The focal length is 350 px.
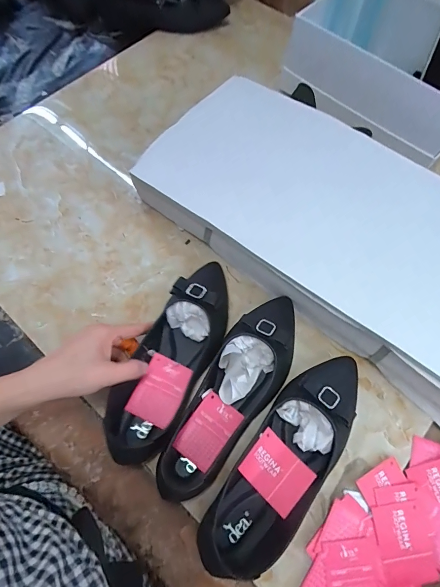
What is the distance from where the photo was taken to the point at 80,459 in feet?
1.316

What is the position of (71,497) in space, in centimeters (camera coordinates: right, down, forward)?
(-17.2, 23.6, 40.1)

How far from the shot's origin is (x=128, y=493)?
0.386m

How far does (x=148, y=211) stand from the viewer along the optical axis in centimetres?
53.4

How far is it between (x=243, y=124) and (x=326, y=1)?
296 millimetres

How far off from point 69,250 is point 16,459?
282mm

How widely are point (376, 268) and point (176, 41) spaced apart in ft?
1.982

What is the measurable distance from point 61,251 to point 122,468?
1.007ft

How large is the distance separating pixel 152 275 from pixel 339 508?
0.361m

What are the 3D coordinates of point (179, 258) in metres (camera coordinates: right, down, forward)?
(-0.059, -0.051, 0.506)

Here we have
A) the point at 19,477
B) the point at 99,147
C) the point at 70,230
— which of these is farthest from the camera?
the point at 99,147

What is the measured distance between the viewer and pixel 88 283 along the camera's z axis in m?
0.484

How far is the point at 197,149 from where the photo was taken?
0.525 meters

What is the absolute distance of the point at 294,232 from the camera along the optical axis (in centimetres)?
59.0

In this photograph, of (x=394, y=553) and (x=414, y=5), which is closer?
(x=394, y=553)

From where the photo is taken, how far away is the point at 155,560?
0.361 meters

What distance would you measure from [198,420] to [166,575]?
154mm

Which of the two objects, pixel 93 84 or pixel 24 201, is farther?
pixel 93 84

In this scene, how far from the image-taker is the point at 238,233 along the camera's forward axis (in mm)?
605

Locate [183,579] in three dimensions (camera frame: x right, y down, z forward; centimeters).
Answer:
(-3.7, 29.2, 35.4)

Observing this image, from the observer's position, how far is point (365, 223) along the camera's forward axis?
1.784 ft

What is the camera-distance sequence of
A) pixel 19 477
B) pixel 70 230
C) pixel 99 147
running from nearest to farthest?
pixel 19 477
pixel 70 230
pixel 99 147
